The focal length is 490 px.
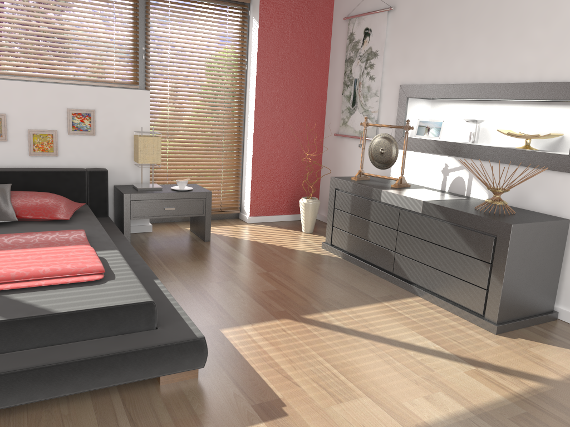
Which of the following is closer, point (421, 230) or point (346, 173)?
point (421, 230)

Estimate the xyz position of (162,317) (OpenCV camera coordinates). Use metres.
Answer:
(-0.54, 0.46, 2.17)

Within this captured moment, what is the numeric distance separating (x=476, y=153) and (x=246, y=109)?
2.29m

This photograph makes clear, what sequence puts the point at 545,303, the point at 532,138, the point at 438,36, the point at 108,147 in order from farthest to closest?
the point at 108,147 > the point at 438,36 > the point at 532,138 > the point at 545,303

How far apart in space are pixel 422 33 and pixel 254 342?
9.01ft

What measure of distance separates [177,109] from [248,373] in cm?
300

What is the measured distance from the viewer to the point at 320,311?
2.82 metres

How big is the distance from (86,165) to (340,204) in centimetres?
205

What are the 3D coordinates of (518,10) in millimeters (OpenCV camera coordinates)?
(1461, -1273, 3088)

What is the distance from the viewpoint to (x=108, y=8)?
13.4 ft

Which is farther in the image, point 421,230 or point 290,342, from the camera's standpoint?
point 421,230

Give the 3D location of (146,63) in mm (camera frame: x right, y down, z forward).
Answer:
(-1197, -1298, 4271)

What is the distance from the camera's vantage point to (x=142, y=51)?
14.0 feet

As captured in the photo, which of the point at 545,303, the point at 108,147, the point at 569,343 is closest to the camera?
the point at 569,343

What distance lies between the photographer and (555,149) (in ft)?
10.4

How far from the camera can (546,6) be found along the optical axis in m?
2.92

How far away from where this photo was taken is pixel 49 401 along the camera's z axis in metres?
1.84

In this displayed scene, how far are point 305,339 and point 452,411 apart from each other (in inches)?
30.7

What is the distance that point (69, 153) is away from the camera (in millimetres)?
3879

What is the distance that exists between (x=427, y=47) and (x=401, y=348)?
2412 mm

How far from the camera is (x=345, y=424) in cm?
181

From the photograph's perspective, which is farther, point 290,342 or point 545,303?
point 545,303

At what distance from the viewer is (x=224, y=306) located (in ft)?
9.23
